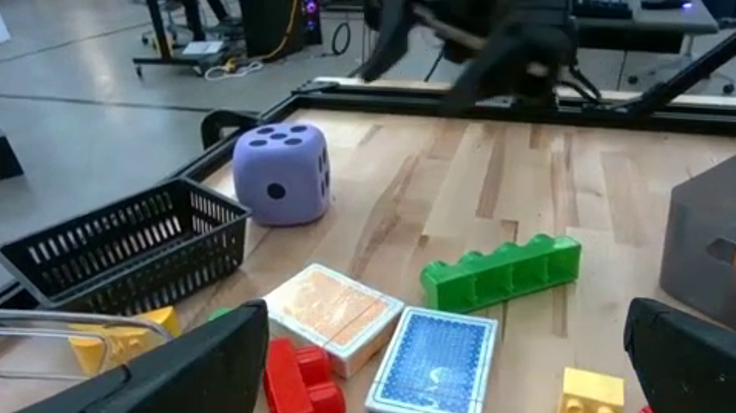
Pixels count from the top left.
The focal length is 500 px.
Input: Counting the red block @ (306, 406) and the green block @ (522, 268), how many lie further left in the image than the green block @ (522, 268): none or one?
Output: one
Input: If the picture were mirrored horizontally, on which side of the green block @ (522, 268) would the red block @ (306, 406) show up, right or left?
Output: right
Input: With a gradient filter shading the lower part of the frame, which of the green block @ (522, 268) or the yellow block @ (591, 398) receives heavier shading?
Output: the yellow block
